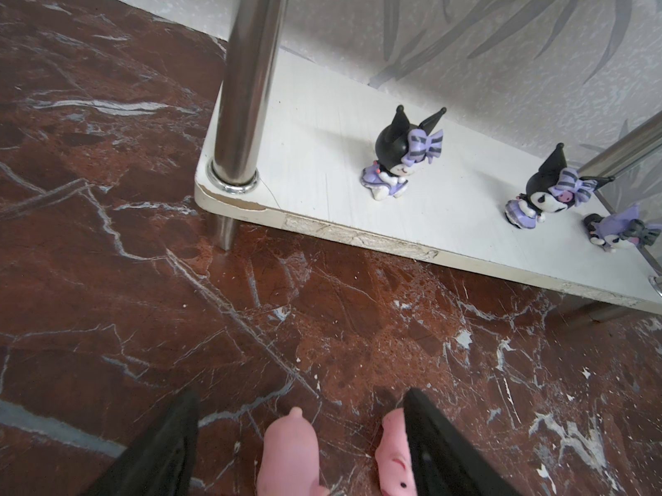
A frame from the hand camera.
Suppose this photo were printed on window glass so it reads correctly from indoors. Seen from outdoors, is the paler purple figurine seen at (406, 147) to the left or right of the pink pig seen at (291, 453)? left
Panning which way, right or left, would be a mistake if you want the lilac bow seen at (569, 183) centred in the shot? left
If a cloth were dragged sideways across the view toward the left, which would be the final one it met, the lilac bow or the pink pig? the pink pig
Sorting the lilac bow and the pink pig by pixel row counted from the top, largest first, which ends up first in the list: the pink pig or the lilac bow? the pink pig
If this photo were mirrored horizontally, on which side of the paler purple figurine would the gripper appear, right or left? right
A list sorted from nearest to farthest from the camera puts the pink pig before the lilac bow. Is that order wrong or correct? correct
